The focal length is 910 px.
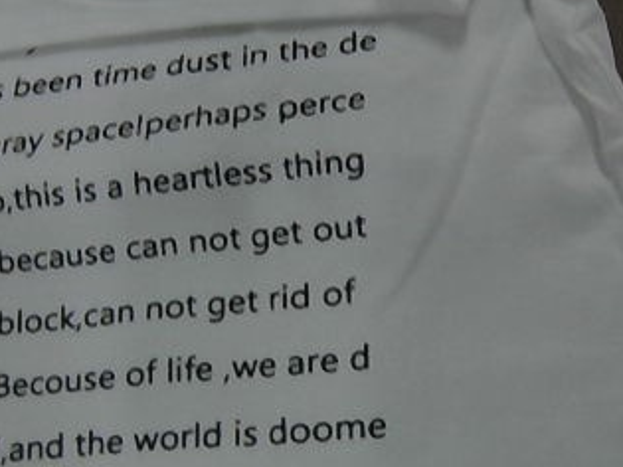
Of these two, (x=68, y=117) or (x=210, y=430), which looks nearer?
(x=210, y=430)

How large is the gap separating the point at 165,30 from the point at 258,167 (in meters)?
0.068

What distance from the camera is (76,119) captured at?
350mm

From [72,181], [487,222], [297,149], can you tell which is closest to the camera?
[487,222]

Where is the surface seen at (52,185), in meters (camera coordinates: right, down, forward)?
(-0.092, -0.017, 0.346)

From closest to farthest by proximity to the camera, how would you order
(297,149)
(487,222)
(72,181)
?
1. (487,222)
2. (297,149)
3. (72,181)

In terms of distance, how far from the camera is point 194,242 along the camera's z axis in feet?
1.073

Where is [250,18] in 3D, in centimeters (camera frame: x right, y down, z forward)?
(-2.2, -7.8, 34.0)

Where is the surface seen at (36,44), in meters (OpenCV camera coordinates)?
(-0.103, -0.072, 0.365)

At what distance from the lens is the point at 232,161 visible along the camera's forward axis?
32.7cm

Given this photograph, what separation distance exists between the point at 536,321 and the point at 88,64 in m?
0.193

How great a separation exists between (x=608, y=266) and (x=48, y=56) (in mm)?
223

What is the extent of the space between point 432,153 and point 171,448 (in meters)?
0.131

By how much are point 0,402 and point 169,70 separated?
0.431 feet

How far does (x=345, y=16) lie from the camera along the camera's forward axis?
1.075 ft

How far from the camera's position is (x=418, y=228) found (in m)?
0.302

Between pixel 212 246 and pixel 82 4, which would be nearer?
pixel 212 246

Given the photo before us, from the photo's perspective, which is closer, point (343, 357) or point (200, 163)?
point (343, 357)

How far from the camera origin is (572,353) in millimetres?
279

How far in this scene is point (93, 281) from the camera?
33.5 cm

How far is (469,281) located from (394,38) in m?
0.090

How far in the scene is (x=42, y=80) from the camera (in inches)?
14.17

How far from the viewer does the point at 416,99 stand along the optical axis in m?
0.311
